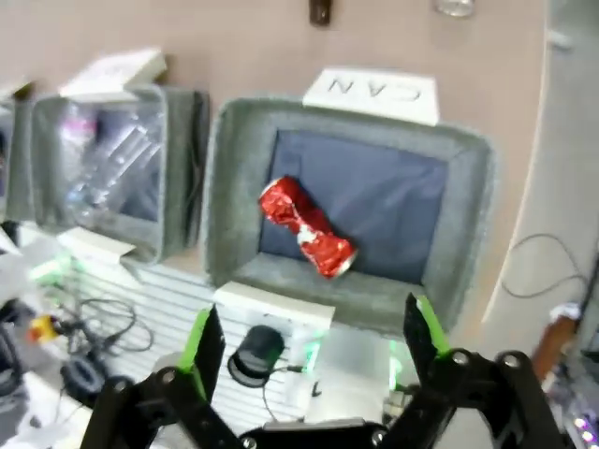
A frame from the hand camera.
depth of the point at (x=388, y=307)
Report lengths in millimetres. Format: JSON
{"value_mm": 399}
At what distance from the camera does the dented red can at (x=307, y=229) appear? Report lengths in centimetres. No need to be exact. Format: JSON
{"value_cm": 38}
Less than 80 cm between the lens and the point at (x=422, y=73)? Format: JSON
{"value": true}
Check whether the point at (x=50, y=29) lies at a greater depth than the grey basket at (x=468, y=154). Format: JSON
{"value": true}
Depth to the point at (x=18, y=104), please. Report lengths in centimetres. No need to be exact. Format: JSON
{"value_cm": 40}
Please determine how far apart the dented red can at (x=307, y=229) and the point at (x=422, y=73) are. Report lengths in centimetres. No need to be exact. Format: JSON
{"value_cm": 24}
